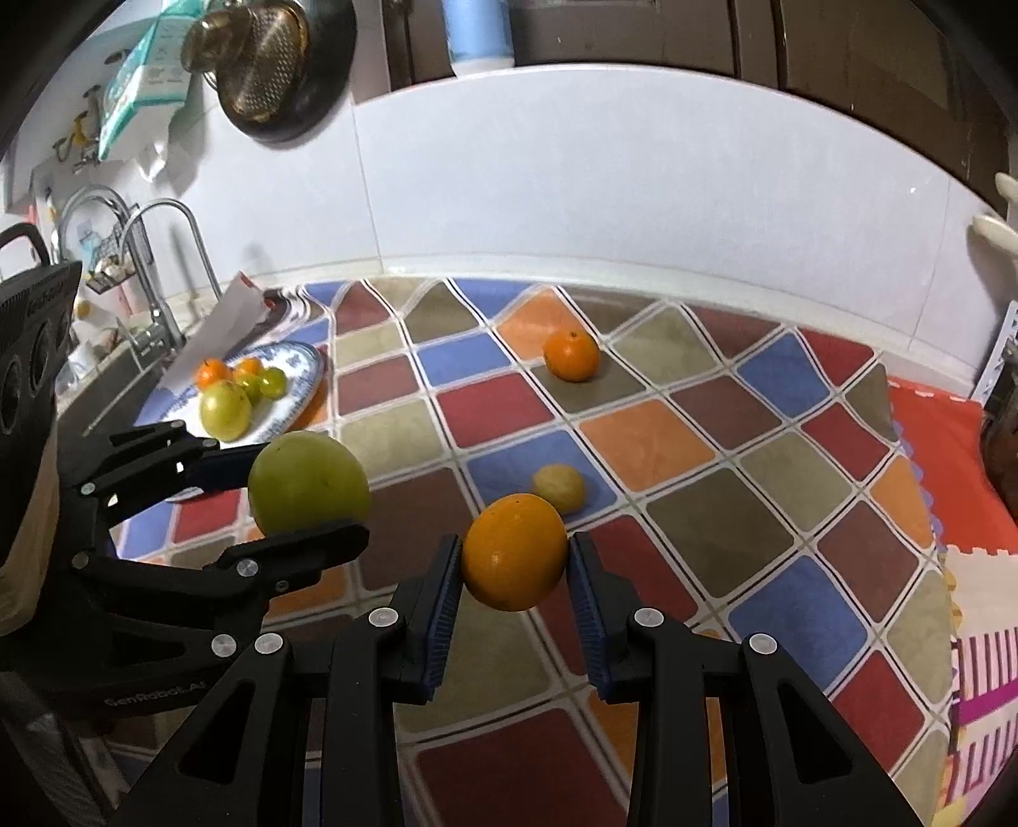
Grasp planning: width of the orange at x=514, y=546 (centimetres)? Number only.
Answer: 2.9
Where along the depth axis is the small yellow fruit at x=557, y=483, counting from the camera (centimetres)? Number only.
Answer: 19.7
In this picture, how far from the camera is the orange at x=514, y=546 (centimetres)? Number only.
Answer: 10.4
